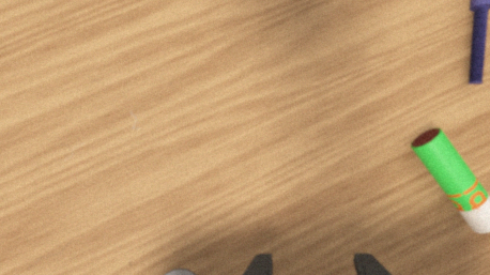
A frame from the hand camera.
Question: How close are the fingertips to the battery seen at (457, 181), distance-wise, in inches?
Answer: 3 in

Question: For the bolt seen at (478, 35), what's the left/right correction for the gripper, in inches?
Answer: 3 in right

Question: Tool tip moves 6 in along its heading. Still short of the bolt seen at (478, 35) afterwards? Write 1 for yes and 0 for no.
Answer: 0

